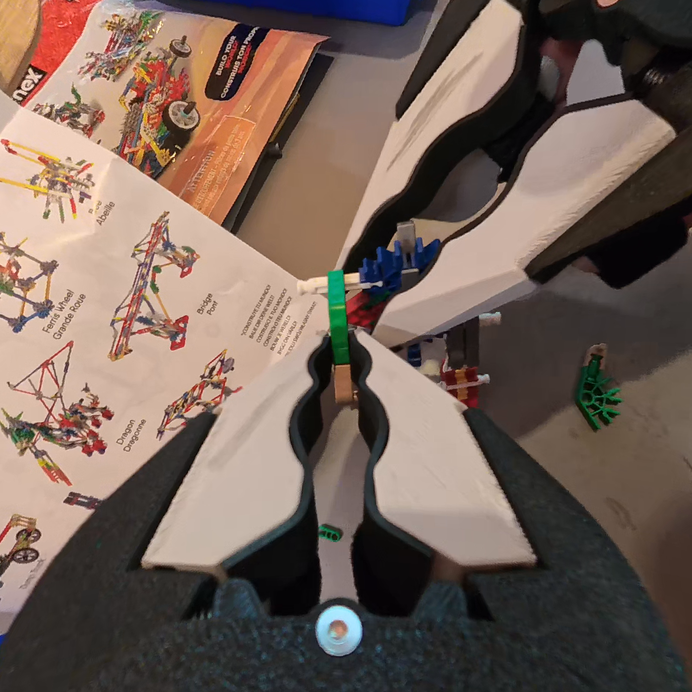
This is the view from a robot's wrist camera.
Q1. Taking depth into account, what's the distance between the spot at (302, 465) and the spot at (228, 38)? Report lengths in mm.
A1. The distance is about 377 millimetres.

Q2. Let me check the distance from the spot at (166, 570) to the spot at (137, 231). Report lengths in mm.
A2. Somewhere around 134 millimetres.

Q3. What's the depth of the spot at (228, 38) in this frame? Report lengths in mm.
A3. 335 millimetres, roughly.

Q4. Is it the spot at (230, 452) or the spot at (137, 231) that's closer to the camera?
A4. Going with the spot at (230, 452).

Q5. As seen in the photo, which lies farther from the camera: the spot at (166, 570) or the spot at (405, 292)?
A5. The spot at (405, 292), by depth.

